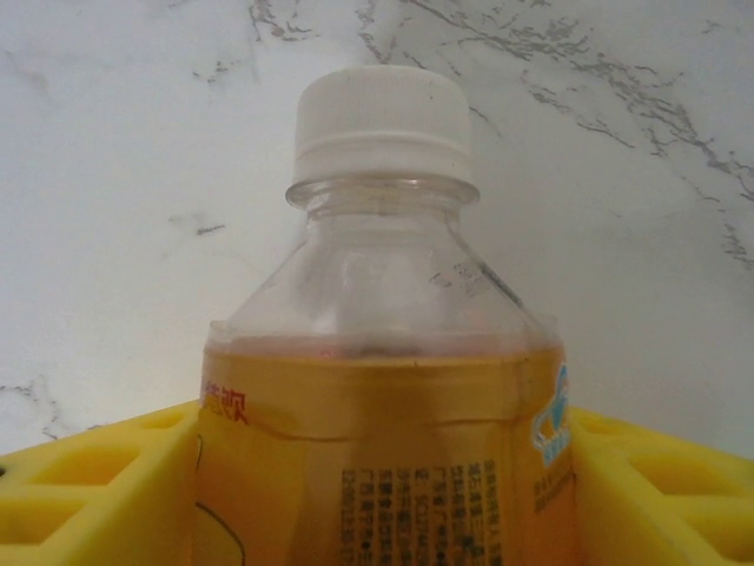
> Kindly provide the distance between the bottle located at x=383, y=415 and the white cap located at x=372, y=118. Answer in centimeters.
Just about 5.3 cm.
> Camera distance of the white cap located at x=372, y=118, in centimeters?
8.4 cm from the camera.
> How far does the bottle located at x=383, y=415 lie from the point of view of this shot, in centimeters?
Roughly 6.1 cm.
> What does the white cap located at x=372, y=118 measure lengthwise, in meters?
It measures roughly 0.035 m.
